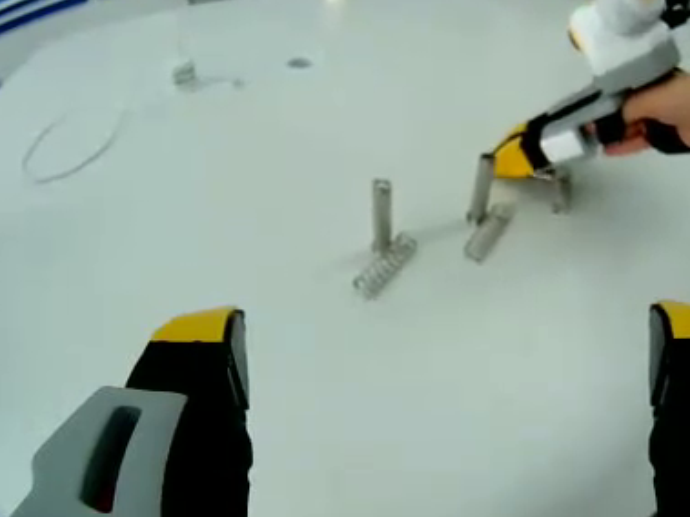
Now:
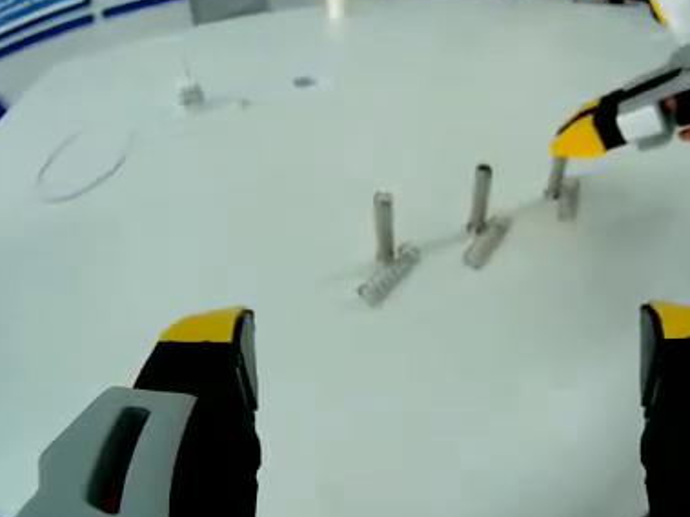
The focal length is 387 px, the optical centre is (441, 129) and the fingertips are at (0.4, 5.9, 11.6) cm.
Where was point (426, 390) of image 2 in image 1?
[425, 388]
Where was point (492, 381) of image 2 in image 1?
[493, 380]
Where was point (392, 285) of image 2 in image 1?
[389, 276]
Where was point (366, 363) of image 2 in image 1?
[363, 358]
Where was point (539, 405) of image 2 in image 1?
[542, 405]
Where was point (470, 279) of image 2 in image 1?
[469, 271]
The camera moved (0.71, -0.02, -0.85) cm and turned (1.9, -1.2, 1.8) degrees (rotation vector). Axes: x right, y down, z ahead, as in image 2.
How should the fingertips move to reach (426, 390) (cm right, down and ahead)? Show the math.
In image 1: (425, 388)
Lens distortion: too large to triangulate
Estimated depth ≈ 17.9 cm
Right of the camera ≈ -0.8 cm
Down from the camera ≈ 14.5 cm
Offset = (right, down, depth) − fingertips = (-0.8, 14.5, 17.9) − (0.4, 5.9, 11.6) = (-1.2, 8.6, 6.3) cm
Between the fingers? no
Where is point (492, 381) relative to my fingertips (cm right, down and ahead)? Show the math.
In image 1: (493, 380)
Lens distortion: significant, but it mostly cancels in the depth
Without the rotation = (493, 380) rotated by (-1.9, 1.2, -1.8) degrees = (511, 398)
Parallax in x = 511 − 492 = 19 px
Pixels from centre = 511 − 441 = 70 px
Depth = (focal length × move right − pixels from centre × move ahead) ÷ parallax = (387 × 0.71 − 70 × (-0.85)) ÷ 19 = (274.77 − (-59.5)) ÷ 19 = 334.27 ÷ 19 = 17.6 cm
Right of the camera ≈ 2.8 cm
Down from the camera ≈ 13.7 cm
Offset = (right, down, depth) − fingertips = (2.8, 13.7, 17.6) − (0.4, 5.9, 11.6) = (2.4, 7.8, 6.0) cm
Between the fingers? no
